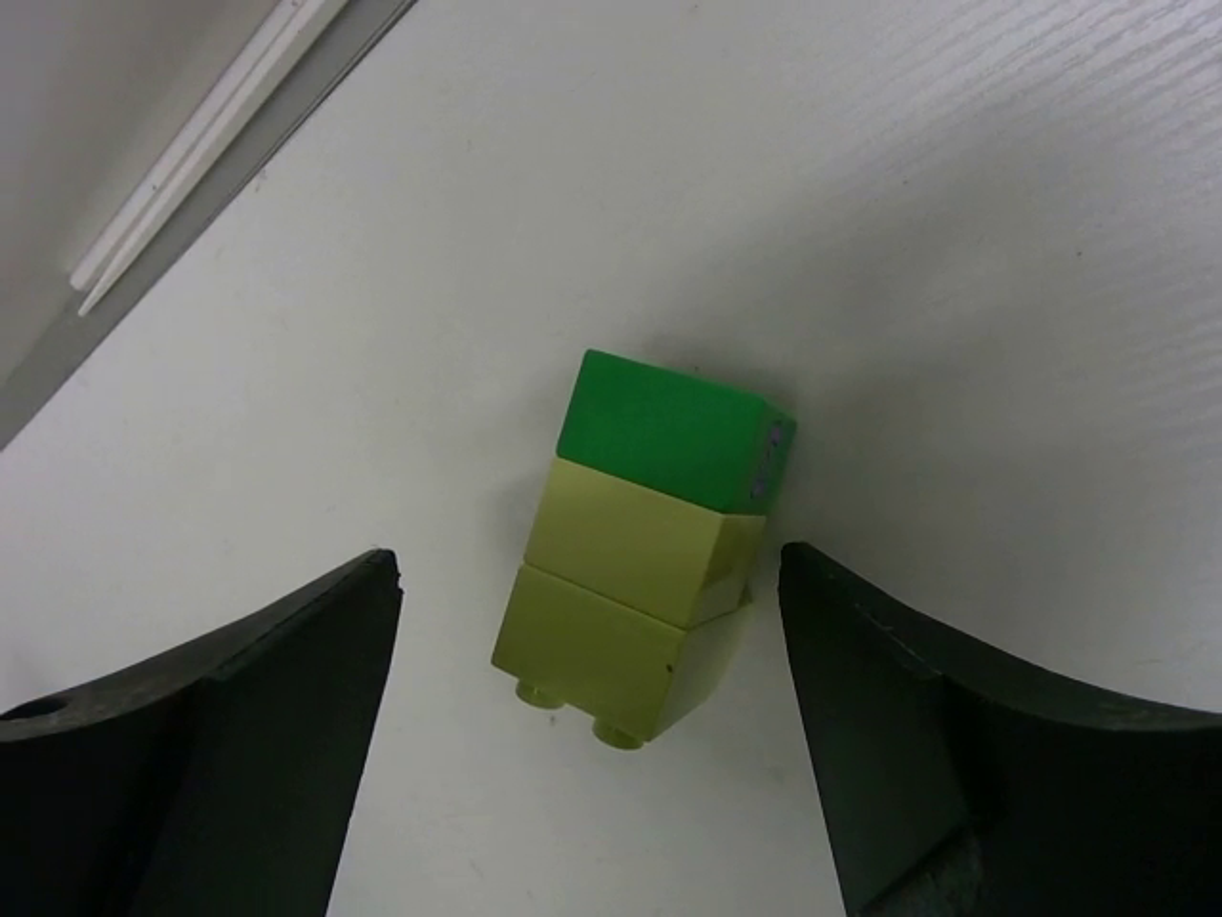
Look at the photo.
> From what you can see, is the lime brick near (673, 558) narrow enough to fit between fingers opened to 3 centimetres?
Yes.
> In camera-relative terms, what left/right, up/down and forward/back movement carries the dark green brick near (690, 438) to the position of the lime brick near (673, 558)? Measure in cm.
left: 0.3, down: 1.9, forward: 0.0
